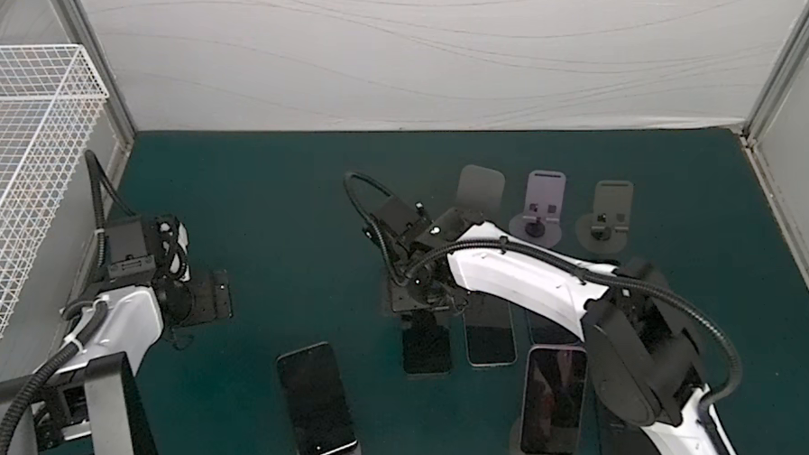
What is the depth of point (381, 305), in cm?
90.6
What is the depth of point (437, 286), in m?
0.730
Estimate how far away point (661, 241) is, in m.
1.094
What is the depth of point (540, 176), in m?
1.029
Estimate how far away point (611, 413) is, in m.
0.617
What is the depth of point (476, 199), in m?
1.016
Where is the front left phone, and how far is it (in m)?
(323, 421), 0.798 m
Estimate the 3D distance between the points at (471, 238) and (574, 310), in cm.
15.6
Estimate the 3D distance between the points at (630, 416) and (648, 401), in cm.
4.7
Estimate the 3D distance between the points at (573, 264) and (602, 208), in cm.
43.2
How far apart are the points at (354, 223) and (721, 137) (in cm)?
82.4
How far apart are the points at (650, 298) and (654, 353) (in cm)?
5.3
